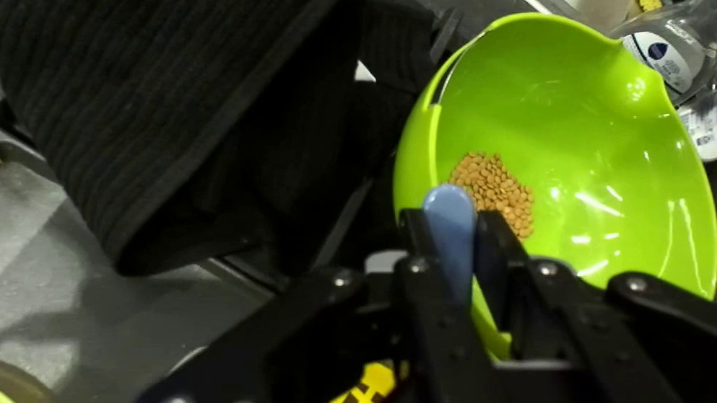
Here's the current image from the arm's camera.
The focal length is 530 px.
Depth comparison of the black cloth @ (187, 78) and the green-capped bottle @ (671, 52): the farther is the green-capped bottle.
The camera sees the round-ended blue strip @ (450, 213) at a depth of 16.0 centimeters.
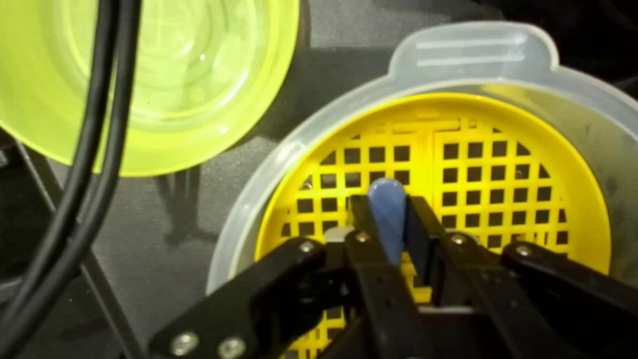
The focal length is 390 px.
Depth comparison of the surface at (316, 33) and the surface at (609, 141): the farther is the surface at (316, 33).
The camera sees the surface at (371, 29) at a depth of 18.3 centimeters.
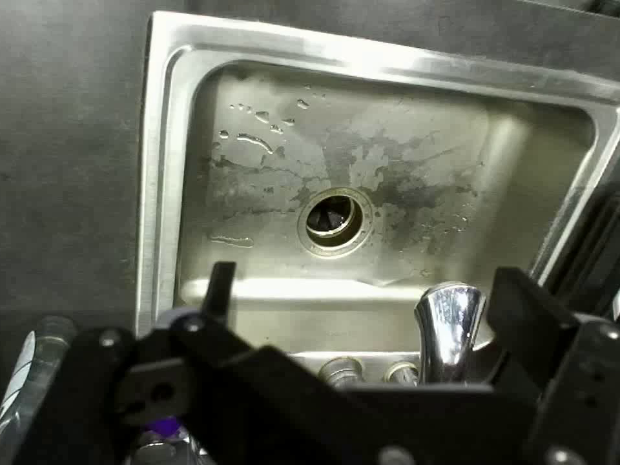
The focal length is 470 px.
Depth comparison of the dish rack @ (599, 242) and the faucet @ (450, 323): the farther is the dish rack.
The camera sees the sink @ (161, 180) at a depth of 45.5 centimeters.
